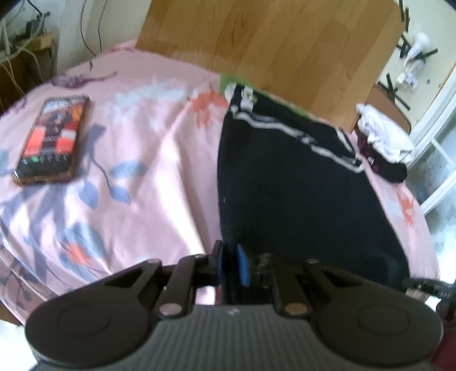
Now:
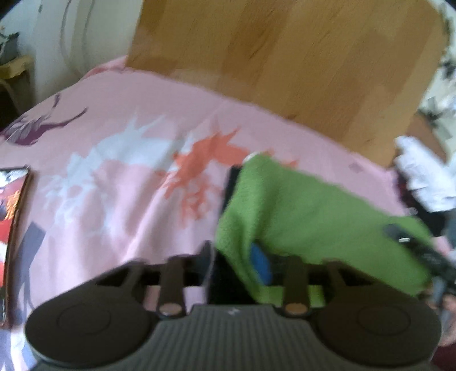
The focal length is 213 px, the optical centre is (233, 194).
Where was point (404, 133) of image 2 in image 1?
[363, 101]
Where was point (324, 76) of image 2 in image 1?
[297, 56]
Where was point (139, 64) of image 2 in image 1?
[146, 47]
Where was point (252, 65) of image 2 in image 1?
[240, 48]
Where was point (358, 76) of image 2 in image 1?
[324, 56]
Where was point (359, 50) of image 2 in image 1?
[326, 36]
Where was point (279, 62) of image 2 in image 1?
[261, 46]
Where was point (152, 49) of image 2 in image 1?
[158, 34]
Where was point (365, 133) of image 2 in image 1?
[331, 101]
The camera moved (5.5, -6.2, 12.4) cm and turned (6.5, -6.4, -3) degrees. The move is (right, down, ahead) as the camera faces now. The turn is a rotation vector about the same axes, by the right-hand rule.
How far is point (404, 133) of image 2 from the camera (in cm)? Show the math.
Match in image 1: (363, 101)
Lens distortion: too large to triangulate
Depth ~ 45.6 cm
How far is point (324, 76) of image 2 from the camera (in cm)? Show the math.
Match in image 1: (297, 56)
Lens distortion: too large to triangulate
Depth ~ 41.5 cm
